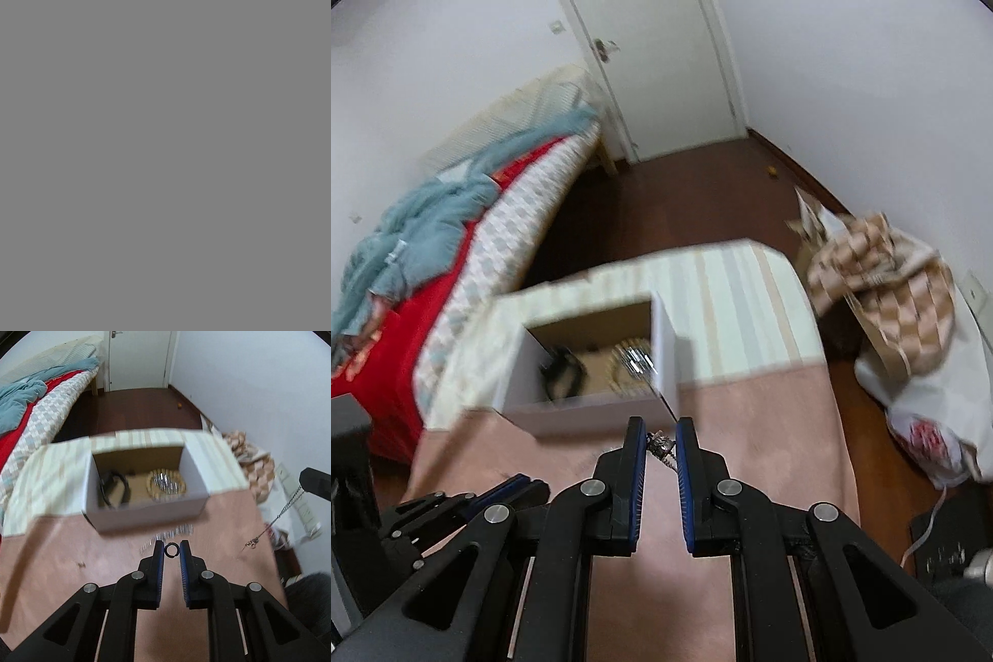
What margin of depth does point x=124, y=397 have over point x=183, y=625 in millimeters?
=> 1437 millimeters behind.
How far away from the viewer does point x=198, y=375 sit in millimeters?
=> Approximately 1202 millimeters.
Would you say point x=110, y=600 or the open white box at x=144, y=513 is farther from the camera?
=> The open white box at x=144, y=513 is farther.
